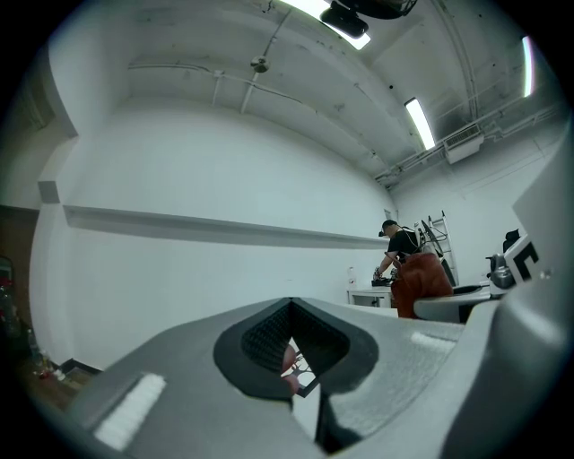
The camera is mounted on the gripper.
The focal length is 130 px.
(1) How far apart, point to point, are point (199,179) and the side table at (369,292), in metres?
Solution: ~1.970 metres
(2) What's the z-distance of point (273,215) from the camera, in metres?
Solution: ~1.179 metres
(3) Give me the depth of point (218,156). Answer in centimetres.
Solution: ~107.0 centimetres
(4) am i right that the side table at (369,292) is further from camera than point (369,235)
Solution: no
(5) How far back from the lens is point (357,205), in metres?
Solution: ~1.931 metres
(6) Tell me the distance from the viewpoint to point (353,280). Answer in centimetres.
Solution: ~156.4 centimetres
